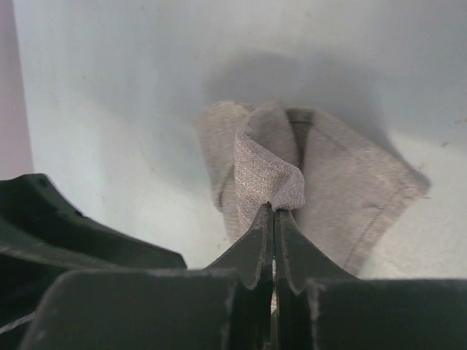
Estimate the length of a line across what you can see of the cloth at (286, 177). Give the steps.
Real span ~ 13.3 cm
Opposite edges: (203, 155), (404, 210)
Span in the image = sqrt((404 - 203)**2 + (210 - 155)**2) = 208 px
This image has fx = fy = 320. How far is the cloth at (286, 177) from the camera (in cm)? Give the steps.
Depth = focal length * real span / span in the image = 320 * 13.3 / 208 = 20.5 cm
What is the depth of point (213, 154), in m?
0.214
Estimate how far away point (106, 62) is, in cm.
28.8
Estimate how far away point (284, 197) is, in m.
0.149
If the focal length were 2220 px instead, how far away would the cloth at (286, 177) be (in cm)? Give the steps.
Depth = focal length * real span / span in the image = 2220 * 13.3 / 208 = 142.0 cm
